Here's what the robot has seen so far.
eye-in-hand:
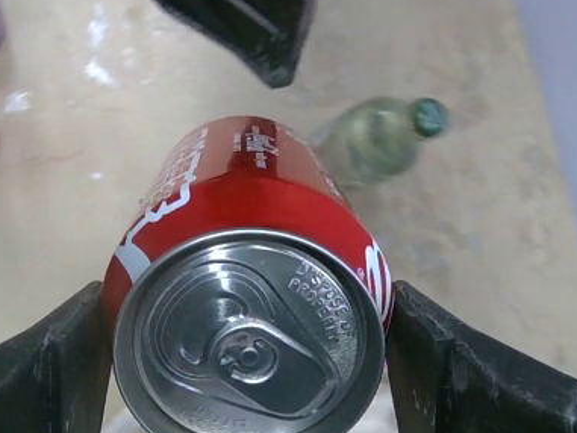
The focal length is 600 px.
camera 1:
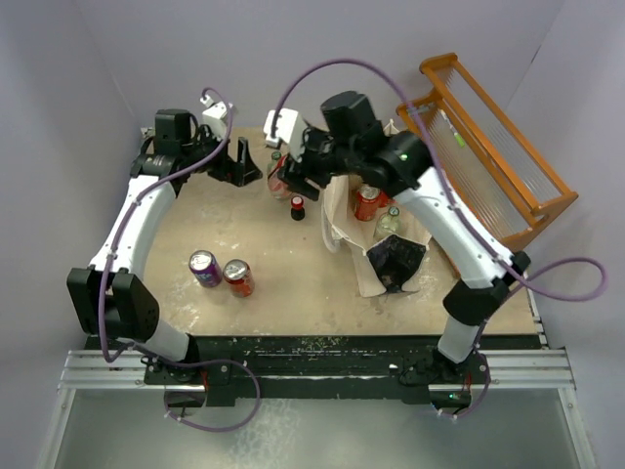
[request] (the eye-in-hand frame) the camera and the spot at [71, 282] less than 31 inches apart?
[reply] Yes.
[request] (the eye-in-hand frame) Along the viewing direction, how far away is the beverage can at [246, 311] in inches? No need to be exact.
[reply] Approx. 5 inches.
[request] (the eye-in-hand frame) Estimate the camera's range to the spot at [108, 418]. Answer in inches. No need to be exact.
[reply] Approx. 18 inches.
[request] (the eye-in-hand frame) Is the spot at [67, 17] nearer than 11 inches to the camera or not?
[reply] No.
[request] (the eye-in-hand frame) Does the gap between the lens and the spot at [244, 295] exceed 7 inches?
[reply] No.
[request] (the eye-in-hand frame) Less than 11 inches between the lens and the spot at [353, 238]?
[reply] Yes.
